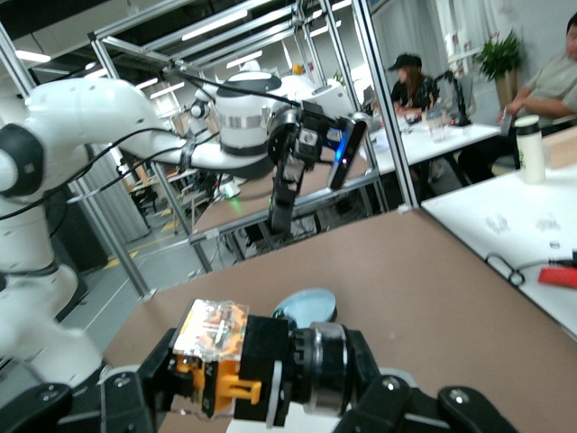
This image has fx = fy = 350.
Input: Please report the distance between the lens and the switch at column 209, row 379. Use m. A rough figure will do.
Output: 0.12 m.
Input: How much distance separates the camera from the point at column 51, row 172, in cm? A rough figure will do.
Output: 55 cm.
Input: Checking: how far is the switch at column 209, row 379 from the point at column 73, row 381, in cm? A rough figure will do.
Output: 82 cm.
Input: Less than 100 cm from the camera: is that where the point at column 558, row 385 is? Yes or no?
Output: Yes.
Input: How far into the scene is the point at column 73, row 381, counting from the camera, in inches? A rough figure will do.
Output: 29 in.
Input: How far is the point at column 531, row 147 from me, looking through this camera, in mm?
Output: 1156 mm.
